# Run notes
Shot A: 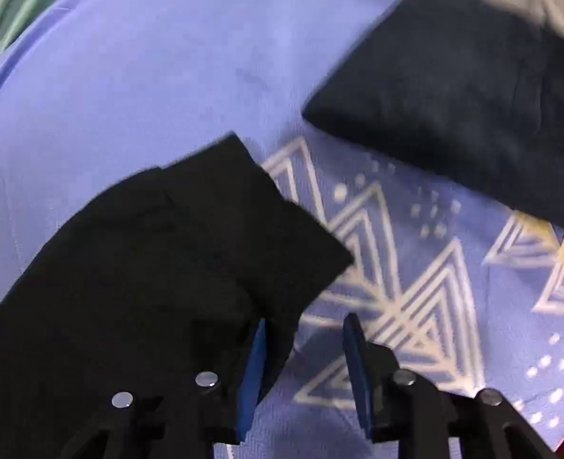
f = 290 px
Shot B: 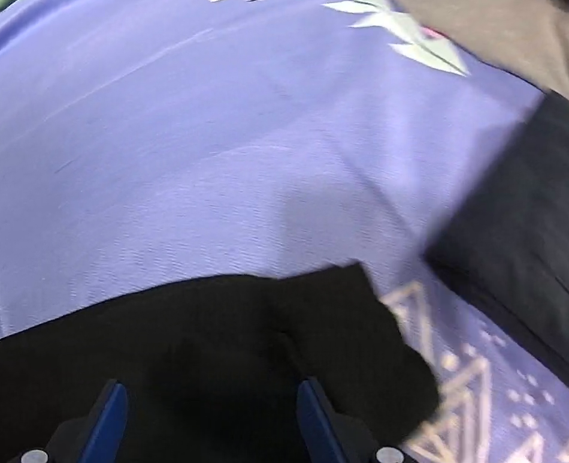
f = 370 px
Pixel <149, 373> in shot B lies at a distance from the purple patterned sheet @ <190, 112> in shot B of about 0.19 meters.
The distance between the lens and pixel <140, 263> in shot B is 0.20 meters.
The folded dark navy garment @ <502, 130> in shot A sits 0.11 meters from the camera.
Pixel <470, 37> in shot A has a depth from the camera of 0.13 meters.
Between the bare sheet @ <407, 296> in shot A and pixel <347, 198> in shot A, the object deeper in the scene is pixel <347, 198> in shot A.
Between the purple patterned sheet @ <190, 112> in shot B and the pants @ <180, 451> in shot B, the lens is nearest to the pants.
